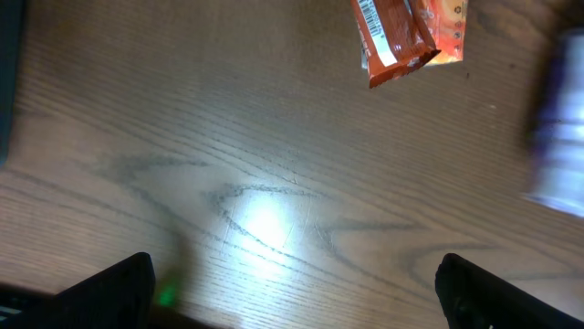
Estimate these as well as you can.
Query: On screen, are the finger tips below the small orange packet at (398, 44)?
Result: yes
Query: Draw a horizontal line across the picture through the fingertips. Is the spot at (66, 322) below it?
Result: yes
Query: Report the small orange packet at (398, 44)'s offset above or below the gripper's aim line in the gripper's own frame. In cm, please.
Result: up by 5.8 centimetres
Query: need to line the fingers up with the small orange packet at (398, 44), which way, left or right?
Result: right
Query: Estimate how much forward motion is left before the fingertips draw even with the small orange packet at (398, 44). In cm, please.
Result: ~14.5 centimetres
